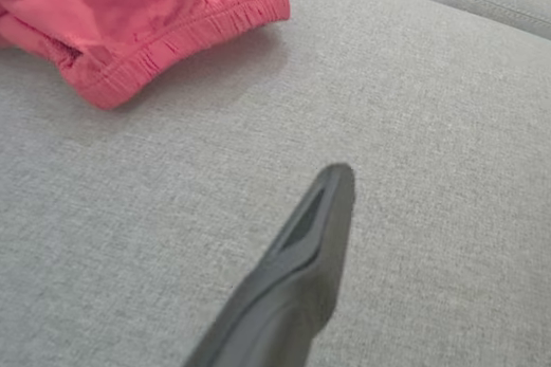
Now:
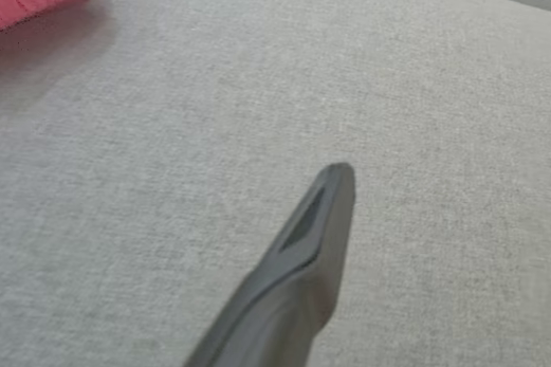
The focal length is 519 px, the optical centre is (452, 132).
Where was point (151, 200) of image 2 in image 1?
hidden
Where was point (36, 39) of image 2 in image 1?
[228, 53]
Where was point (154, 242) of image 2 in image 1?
hidden
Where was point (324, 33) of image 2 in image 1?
[446, 70]
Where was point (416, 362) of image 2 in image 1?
[530, 344]
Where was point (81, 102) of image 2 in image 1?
[267, 106]
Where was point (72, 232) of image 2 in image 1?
[268, 205]
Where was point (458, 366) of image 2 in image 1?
out of view
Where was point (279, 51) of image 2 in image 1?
[412, 82]
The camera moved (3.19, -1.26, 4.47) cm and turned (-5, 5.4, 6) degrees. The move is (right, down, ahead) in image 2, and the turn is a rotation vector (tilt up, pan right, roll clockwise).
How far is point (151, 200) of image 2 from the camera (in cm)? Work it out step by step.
In image 1: hidden, so can't triangulate
Depth by eye: about 18.9 cm
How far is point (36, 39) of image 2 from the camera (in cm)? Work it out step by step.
In image 1: (228, 53)
Lens distortion: too large to triangulate
Depth by eye: about 23.4 cm
